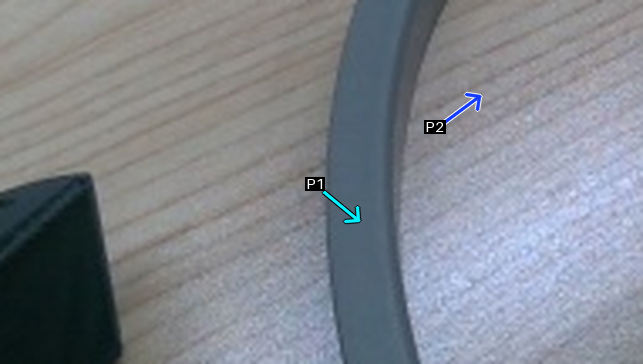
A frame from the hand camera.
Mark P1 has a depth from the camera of 7.8 centimetres.
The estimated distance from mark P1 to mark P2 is 4.0 centimetres.
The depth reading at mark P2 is 10.9 centimetres.
